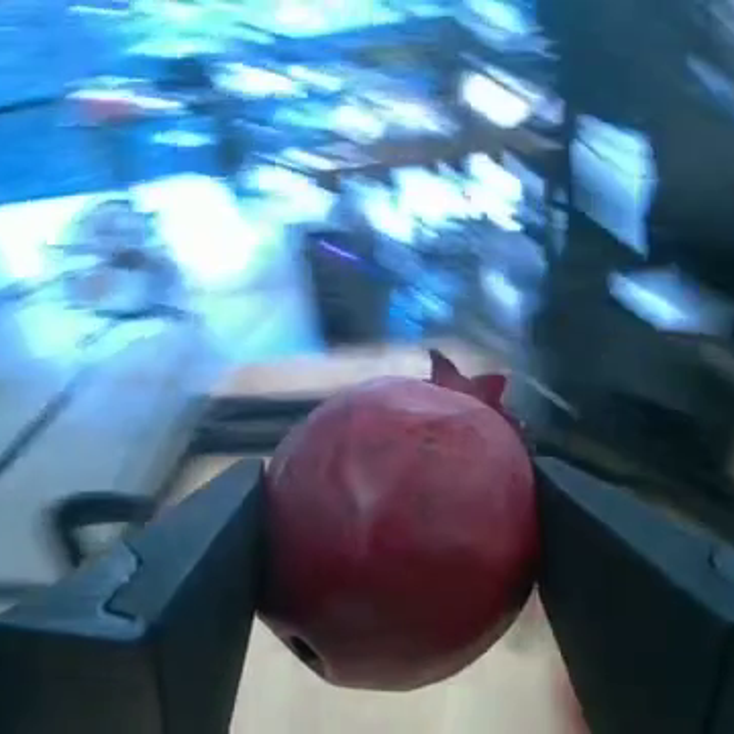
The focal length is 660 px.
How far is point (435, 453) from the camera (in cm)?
9.4
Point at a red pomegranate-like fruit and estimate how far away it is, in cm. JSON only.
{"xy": [402, 482], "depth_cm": 9.2}
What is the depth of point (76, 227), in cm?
346.9
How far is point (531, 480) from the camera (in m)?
0.10
